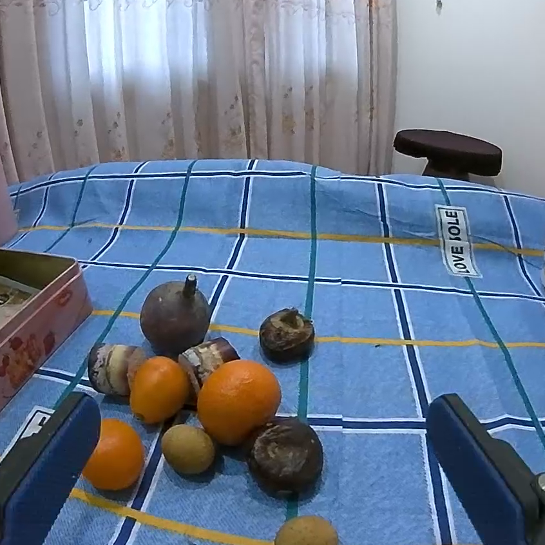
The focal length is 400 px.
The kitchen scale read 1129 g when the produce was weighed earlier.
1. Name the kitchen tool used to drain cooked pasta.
A colander
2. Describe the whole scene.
A group of fruits and other produce, some orange and some dark or brown, sits on a blue checked cloth between two gripper fingers. A patterned tin is at the left edge. Behind the cloth are pale curtains, a white wall and a dark stool.
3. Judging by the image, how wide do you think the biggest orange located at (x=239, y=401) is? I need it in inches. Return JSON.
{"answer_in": 1.8}
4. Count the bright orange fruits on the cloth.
There are three bright orange fruits.
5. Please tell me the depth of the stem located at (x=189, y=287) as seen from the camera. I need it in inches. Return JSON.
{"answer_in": 10.0}
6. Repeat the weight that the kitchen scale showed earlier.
1129 g
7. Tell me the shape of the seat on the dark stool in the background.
The stool's seat is round.
